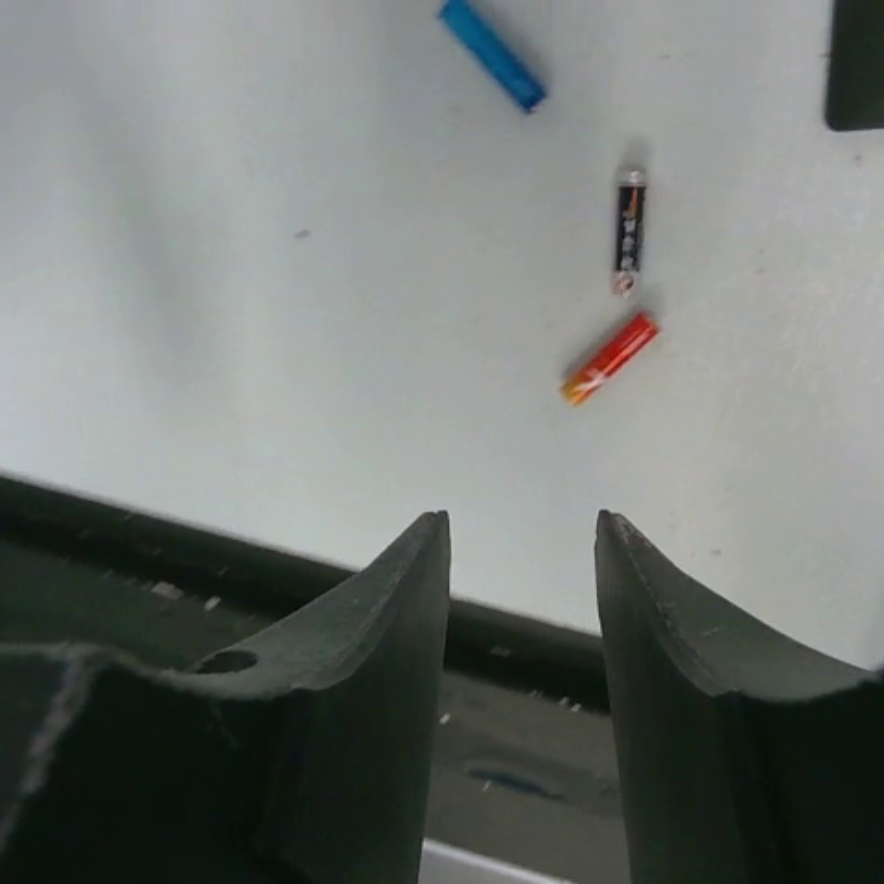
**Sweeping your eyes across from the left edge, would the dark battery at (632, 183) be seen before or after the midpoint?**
after

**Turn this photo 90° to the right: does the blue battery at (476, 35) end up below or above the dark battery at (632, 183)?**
above

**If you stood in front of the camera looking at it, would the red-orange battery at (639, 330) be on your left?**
yes

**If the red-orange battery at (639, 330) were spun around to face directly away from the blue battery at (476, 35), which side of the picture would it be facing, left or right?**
right

